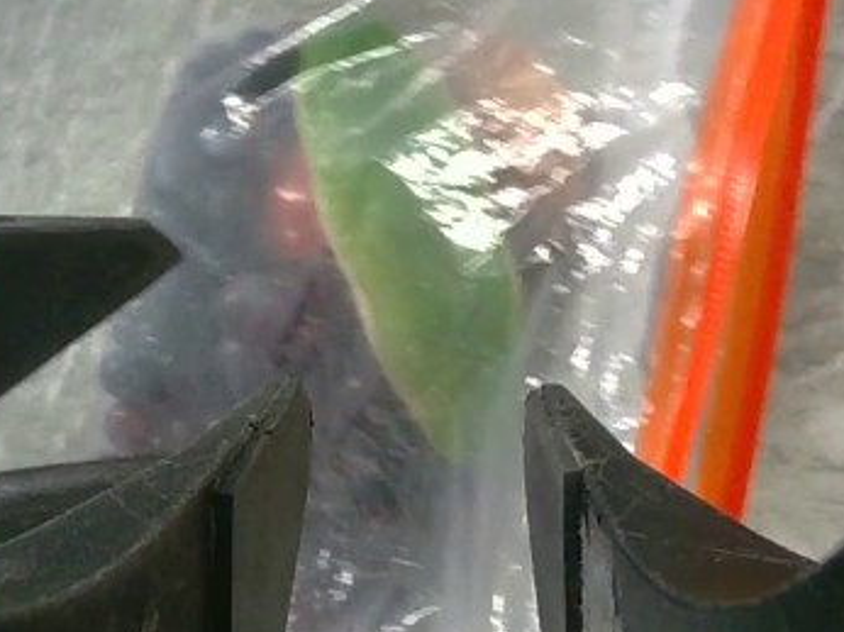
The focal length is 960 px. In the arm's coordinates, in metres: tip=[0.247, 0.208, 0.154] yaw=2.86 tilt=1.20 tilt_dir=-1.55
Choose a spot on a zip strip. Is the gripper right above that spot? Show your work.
Zip strip: pixel (750, 196)
Where the gripper would land: (767, 436)
Error right in the image: about 0.032 m
Error up in the image: about 0.040 m
Image right, in the arm's axes = (cos(yaw), sin(yaw)) = (cos(2.86), sin(2.86)) = (-0.961, 0.278)
Image up, in the arm's axes = (-sin(yaw), cos(yaw)) = (-0.278, -0.961)
Move = error right * image right + error up * image up = 0.032 * (-0.961, 0.278) + 0.040 * (-0.278, -0.961) = (-0.042, -0.030) m
Goal = tip + move = (0.247, 0.208) + (-0.042, -0.030) = (0.205, 0.178) m
Length of the move = sqrt((-0.042)^2 + (-0.030)^2) = 0.052 m
Lined up (within 0.02 m)? 0.052 >= 0.02, so no
